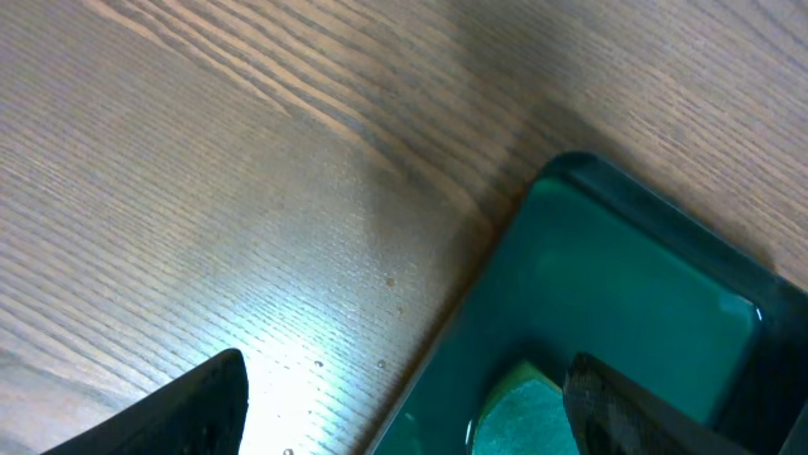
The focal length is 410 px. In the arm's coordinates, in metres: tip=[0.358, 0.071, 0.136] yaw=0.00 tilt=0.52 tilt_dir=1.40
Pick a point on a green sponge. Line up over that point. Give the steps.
Green sponge: pixel (523, 425)
Going straight down, the gripper lands at: (379, 299)
Error right in the picture ~ 0.076 m
Error up in the picture ~ -0.063 m
Picture right, in the arm's axes = (cos(yaw), sin(yaw)) = (cos(0.00), sin(0.00)) = (1.000, 0.000)
Picture up, in the arm's axes = (-sin(yaw), cos(yaw)) = (0.000, 1.000)
Move = error right * picture right + error up * picture up = 0.076 * (1.000, 0.000) + (-0.063) * (0.000, 1.000) = (0.076, -0.063) m
Target = tip + move = (0.358, 0.071) + (0.076, -0.063) = (0.434, 0.008) m
Distance to move = sqrt(0.076**2 + (-0.063)**2) = 0.099 m
Lined up before the move (within 0.02 m)? 0.099 >= 0.02, so no
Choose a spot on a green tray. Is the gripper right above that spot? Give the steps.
Green tray: pixel (612, 282)
Going straight down, the gripper lands at: (379, 299)
Error right in the picture ~ 0.143 m
Error up in the picture ~ 0.011 m
Picture right, in the arm's axes = (cos(yaw), sin(yaw)) = (cos(0.00), sin(0.00)) = (1.000, 0.000)
Picture up, in the arm's axes = (-sin(yaw), cos(yaw)) = (0.000, 1.000)
Move = error right * picture right + error up * picture up = 0.143 * (1.000, 0.000) + 0.011 * (0.000, 1.000) = (0.143, 0.011) m
Target = tip + move = (0.358, 0.071) + (0.143, 0.011) = (0.501, 0.082) m
Distance to move = sqrt(0.143**2 + 0.011**2) = 0.143 m
Lined up (within 0.02 m)? 0.143 >= 0.02, so no
